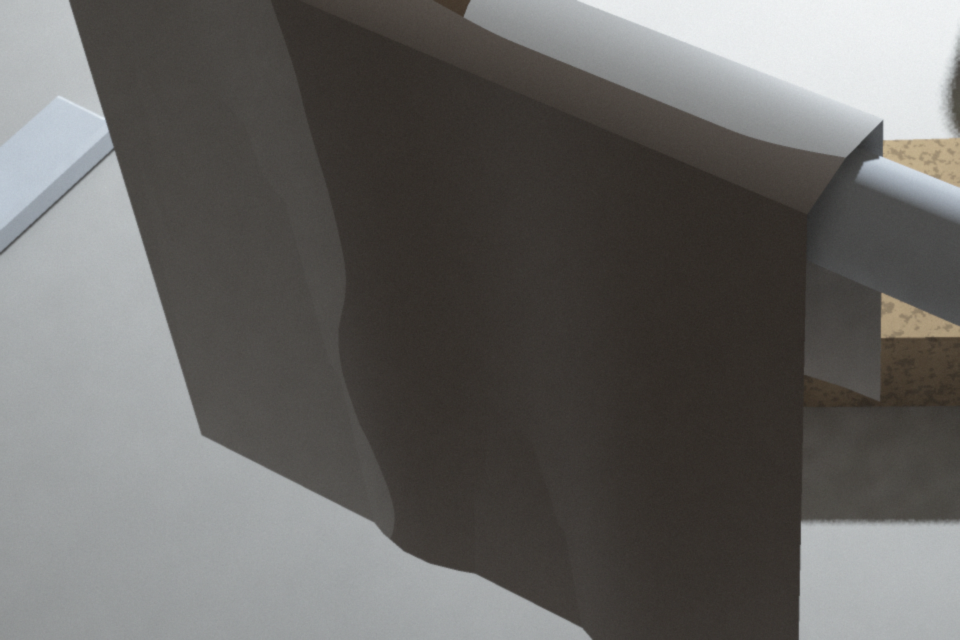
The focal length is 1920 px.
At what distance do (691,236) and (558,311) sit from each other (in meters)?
0.053

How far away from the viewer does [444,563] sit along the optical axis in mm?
510

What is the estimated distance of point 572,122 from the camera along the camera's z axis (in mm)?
351

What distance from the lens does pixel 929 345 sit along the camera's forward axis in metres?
0.560

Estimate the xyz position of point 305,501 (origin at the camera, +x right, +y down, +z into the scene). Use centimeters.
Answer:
(-5.4, 5.6, 58.9)

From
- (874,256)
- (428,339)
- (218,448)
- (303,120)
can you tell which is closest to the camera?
(874,256)

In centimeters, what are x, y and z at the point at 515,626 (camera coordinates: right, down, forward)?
(1.0, 8.8, 55.2)

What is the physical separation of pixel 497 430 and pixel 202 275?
0.089 m

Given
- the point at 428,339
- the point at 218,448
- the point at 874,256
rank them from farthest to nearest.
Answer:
the point at 218,448 > the point at 428,339 > the point at 874,256

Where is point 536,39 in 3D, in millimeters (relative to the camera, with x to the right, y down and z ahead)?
(11, -53, 360)

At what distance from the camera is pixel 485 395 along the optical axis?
445mm

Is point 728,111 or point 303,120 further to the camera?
point 303,120

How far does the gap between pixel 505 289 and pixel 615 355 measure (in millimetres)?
30

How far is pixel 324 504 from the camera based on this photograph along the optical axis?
23.14 inches

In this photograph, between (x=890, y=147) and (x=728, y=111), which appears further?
(x=890, y=147)

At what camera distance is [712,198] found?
0.340 metres

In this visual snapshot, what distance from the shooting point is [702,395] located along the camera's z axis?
383 mm

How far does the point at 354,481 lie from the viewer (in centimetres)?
51.4

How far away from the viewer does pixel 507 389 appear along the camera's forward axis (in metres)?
0.437

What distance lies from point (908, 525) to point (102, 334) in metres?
0.270

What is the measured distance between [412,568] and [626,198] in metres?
0.239

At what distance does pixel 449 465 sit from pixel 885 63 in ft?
0.935
